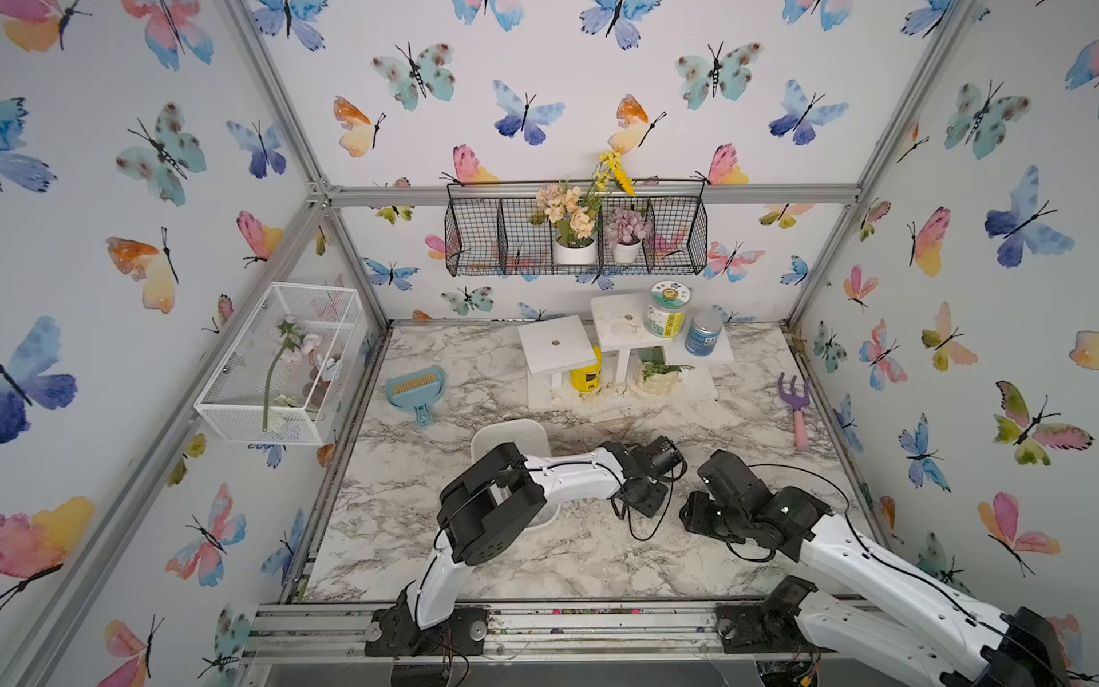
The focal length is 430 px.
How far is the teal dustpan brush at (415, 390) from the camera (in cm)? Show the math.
Opposite edges: (386, 398), (444, 382)
Actual span ≈ 14.3 cm
Apparent span = sqrt((444 - 386)^2 + (398 - 382)^2) = 60 px
Distance from the camera = focal length * actual span / apparent span = 430 * 14.3 / 60 = 102.5 cm
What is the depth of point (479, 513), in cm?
51.3
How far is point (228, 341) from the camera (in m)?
0.66
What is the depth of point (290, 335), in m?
0.76
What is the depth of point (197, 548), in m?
0.66
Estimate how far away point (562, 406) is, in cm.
104.7
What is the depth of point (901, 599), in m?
0.46
